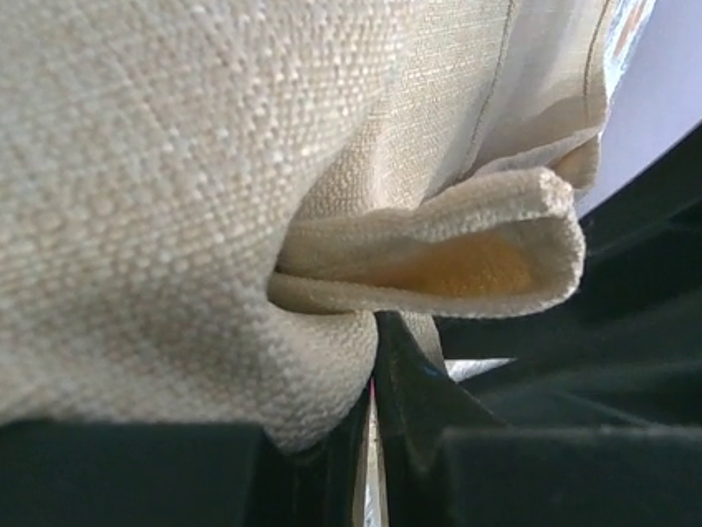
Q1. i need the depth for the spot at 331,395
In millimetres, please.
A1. 83 mm

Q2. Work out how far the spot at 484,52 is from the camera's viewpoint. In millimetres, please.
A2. 162 mm

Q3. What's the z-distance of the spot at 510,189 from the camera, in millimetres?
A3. 73 mm

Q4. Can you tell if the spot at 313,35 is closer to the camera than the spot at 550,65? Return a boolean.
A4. true

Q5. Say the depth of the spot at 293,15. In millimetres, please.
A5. 67 mm

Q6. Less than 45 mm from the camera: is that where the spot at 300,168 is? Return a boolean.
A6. false

